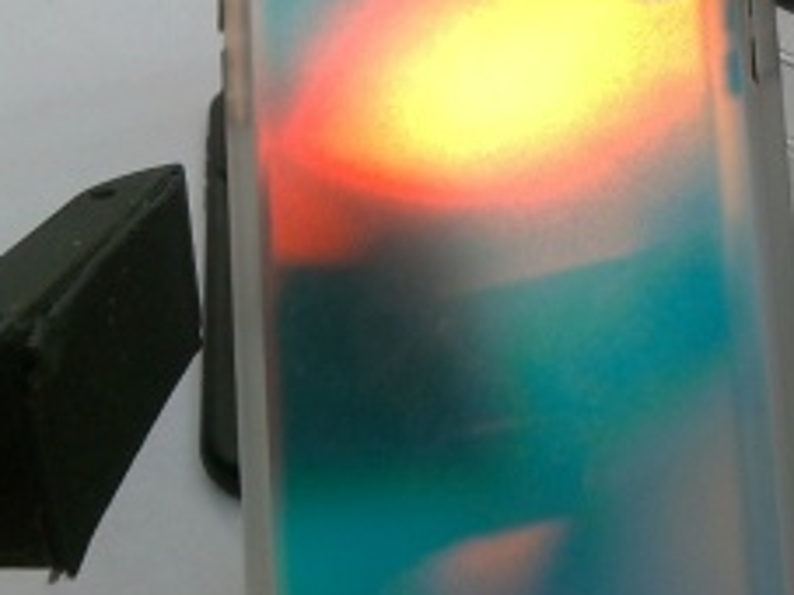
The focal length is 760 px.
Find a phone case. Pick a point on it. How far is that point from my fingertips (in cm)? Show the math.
Where the fingertips would meet: pixel (512, 206), depth ≈ 11.2 cm
Phone case: pixel (522, 446), depth ≈ 9.5 cm
Ahead = object depth − fingertip depth = 9.5 − 11.2 = -1.7 cm
Right of the fingertips ≈ 0.0 cm
Down from the fingertips ≈ 3.0 cm
Distance = √(ahead² + right² + down²) = √((-1.7)² + 0.0² + 3.0²) = 3.4 cm
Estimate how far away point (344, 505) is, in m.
0.092
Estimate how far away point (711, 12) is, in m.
0.100
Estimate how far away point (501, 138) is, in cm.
9.8
